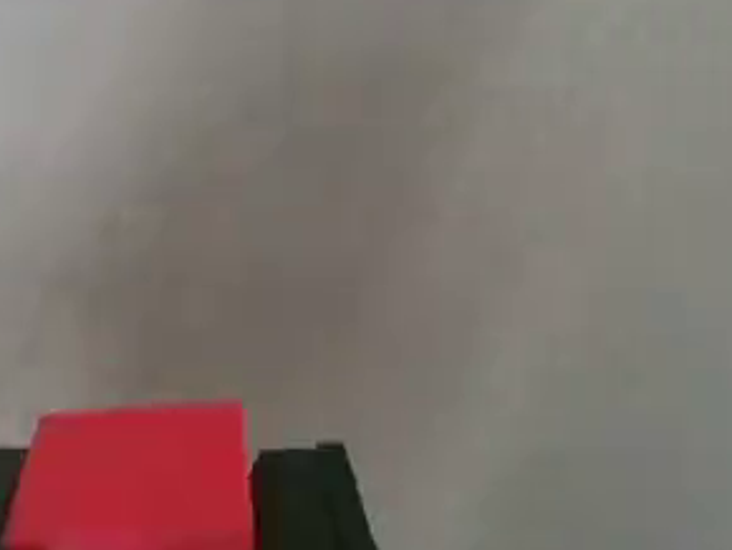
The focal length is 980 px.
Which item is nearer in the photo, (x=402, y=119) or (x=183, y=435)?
(x=183, y=435)

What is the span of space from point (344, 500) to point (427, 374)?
139 millimetres

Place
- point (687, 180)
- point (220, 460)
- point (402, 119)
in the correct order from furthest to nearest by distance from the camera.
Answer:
point (687, 180) > point (402, 119) > point (220, 460)

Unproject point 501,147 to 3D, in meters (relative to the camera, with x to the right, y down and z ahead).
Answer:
(0.033, -0.033, 0.253)

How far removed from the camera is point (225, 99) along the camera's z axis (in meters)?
0.232

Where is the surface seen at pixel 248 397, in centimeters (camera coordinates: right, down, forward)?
(-3.1, 3.2, 25.6)

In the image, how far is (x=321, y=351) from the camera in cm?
25.7

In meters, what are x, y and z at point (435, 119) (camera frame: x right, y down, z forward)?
(0.017, -0.039, 0.246)

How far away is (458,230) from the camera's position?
257 mm

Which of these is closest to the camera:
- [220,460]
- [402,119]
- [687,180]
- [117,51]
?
[220,460]

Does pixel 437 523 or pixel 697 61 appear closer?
pixel 697 61

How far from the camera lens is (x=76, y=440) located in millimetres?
135

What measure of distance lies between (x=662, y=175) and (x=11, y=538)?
0.200 metres

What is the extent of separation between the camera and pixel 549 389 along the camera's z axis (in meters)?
0.276

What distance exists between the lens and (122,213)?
0.768ft

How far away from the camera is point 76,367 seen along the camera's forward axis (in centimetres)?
24.2

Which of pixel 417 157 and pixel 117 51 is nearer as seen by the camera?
pixel 117 51

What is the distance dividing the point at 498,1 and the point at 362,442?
0.391 feet

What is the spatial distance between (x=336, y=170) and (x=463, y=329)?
5.5 cm

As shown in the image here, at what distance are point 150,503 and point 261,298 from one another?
12.9 centimetres

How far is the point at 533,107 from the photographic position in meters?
0.252

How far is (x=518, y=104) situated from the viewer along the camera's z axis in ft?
0.822

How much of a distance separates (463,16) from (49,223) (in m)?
0.113
